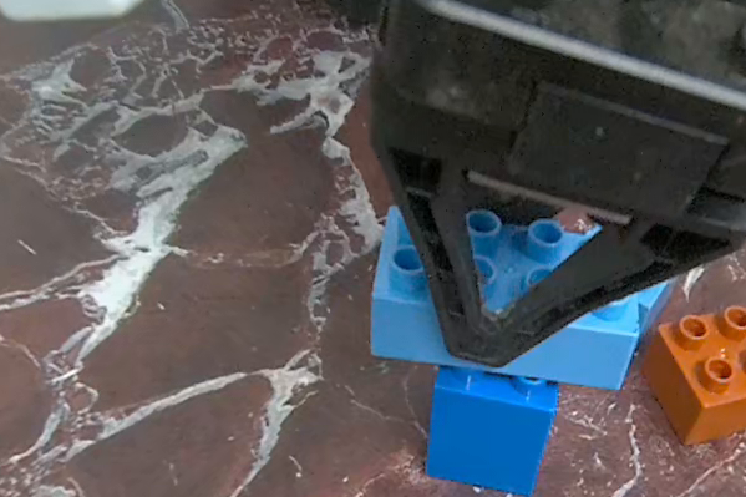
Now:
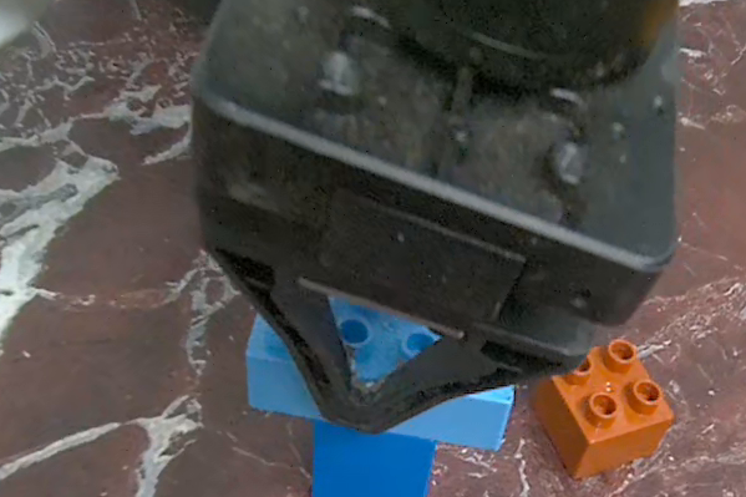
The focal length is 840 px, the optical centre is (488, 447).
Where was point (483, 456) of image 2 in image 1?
[595, 417]
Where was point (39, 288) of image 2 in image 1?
[172, 246]
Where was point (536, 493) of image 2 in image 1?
[646, 458]
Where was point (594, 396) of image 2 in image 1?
[709, 361]
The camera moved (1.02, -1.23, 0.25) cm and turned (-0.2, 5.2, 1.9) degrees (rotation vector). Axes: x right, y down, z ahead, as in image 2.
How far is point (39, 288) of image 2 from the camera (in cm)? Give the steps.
Match in image 1: (172, 246)
Lens distortion: small, but non-square pixels can throw off triangulation
Estimated depth: about 26.6 cm
